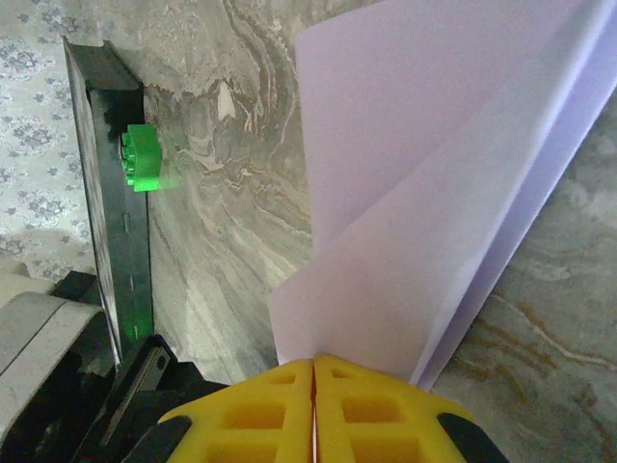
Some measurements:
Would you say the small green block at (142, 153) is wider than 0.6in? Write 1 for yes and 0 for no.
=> 1
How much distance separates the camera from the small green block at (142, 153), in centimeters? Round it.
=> 29
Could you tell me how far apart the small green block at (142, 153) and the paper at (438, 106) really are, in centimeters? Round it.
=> 27
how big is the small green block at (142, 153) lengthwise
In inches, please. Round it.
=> 2
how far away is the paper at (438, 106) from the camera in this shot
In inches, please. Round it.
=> 3
